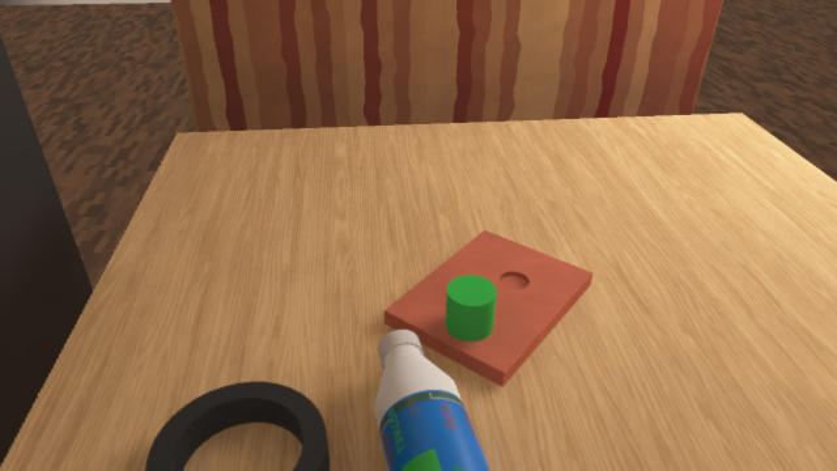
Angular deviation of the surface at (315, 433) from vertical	90 degrees
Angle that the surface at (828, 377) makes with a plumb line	90 degrees
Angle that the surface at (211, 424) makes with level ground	90 degrees
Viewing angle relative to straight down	56 degrees
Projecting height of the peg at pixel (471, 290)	0.03 m
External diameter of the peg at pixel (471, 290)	0.04 m
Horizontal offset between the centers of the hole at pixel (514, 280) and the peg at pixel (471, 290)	0.07 m
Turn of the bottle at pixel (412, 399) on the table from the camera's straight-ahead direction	15 degrees
